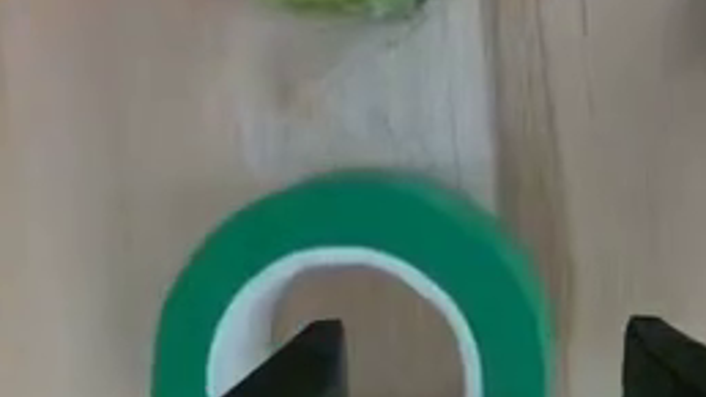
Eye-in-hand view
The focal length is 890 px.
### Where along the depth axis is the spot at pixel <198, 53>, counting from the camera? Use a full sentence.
The range from the camera to the spot at pixel <198, 53> is 16.1cm.

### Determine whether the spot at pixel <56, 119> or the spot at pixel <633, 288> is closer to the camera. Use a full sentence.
The spot at pixel <56, 119> and the spot at pixel <633, 288> differ in depth, and the closer of them is the spot at pixel <633, 288>.

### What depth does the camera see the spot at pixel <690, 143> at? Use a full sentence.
From the viewpoint of this photo, the spot at pixel <690, 143> is 14.2cm away.

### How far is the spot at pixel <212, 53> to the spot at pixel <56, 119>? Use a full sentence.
A string stretched from the spot at pixel <212, 53> to the spot at pixel <56, 119> would measure 3.3cm.

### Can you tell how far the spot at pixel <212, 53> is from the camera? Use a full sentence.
Along the camera's viewing axis, the spot at pixel <212, 53> is 16.0cm out.

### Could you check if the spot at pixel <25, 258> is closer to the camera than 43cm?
Yep

